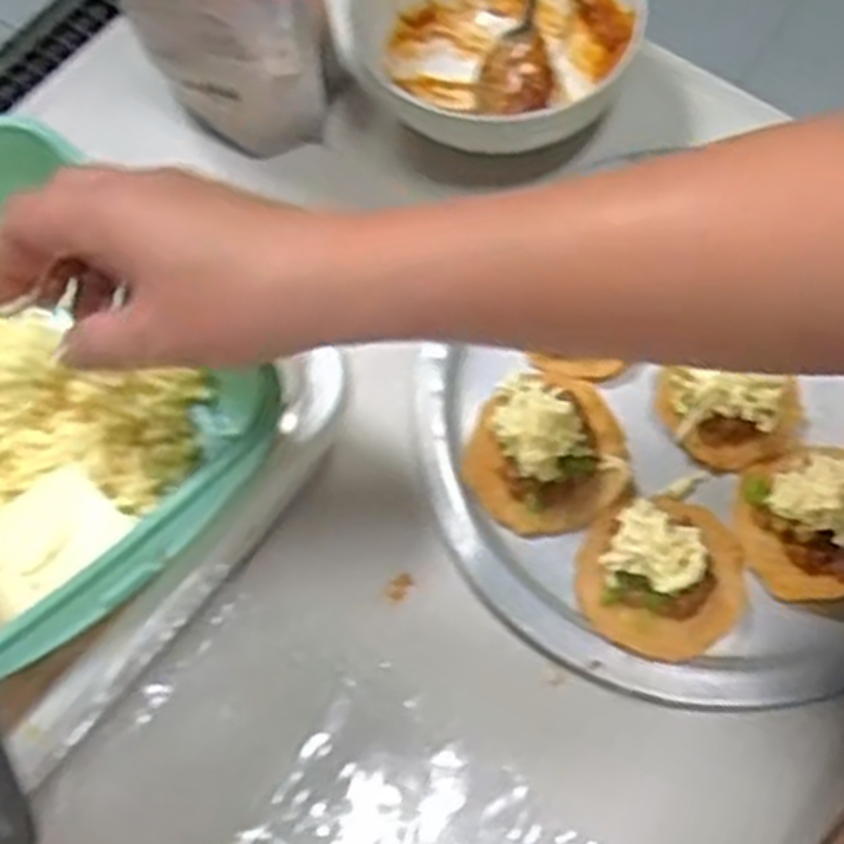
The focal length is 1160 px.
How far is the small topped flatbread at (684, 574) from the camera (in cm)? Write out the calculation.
Edge pixels: (575, 582), (745, 583)
Actual size ≈ 8.0 cm
Size in the image = √((745 - 575)² + (583 - 582)²) = 170 px
Distance = focal length · actual size / size in the image = 1160 · 8.0 / 170 = 54.6 cm
